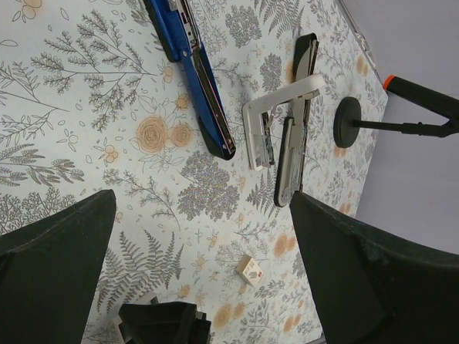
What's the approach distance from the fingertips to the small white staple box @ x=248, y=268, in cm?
around 9.6 centimetres

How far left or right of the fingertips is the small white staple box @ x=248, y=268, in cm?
6.9 centimetres to the right

